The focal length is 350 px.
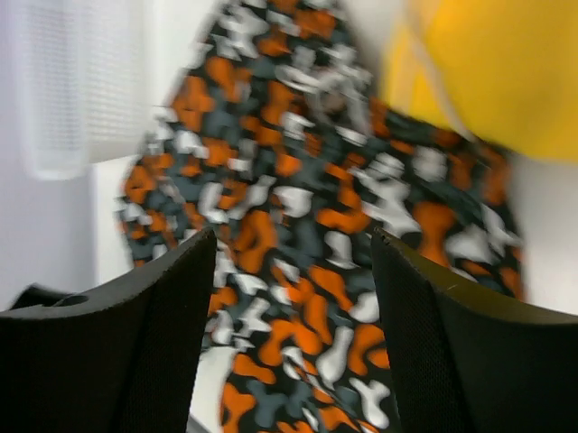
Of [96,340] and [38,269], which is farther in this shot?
[38,269]

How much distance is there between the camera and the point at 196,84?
388 millimetres

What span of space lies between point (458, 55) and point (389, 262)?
18.7cm

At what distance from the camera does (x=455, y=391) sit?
0.074 metres

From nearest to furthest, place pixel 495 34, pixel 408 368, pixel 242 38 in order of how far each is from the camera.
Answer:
pixel 408 368 < pixel 495 34 < pixel 242 38

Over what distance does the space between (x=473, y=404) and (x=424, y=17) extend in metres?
0.256

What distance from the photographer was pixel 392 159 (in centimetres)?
26.0

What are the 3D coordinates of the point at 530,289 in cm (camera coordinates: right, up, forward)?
(16.4, -5.5, 24.0)

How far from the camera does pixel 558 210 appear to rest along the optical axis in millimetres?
228

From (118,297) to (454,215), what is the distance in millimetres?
220

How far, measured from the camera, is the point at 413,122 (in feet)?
0.826

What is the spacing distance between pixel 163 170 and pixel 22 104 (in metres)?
0.343

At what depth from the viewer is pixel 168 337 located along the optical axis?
0.298 feet

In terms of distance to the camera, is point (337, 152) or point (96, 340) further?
point (337, 152)

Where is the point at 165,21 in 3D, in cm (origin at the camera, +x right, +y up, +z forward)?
(-18.7, 26.9, 48.1)

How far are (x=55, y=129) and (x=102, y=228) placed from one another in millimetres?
195

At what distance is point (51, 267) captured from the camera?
67.1cm

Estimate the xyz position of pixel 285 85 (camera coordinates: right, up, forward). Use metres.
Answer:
(-0.011, 0.117, 0.319)

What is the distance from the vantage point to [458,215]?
0.773 ft

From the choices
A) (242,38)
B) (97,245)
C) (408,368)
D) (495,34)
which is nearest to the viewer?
(408,368)

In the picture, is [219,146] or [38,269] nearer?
[219,146]

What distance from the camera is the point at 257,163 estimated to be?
1.143ft

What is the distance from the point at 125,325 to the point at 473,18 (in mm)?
265
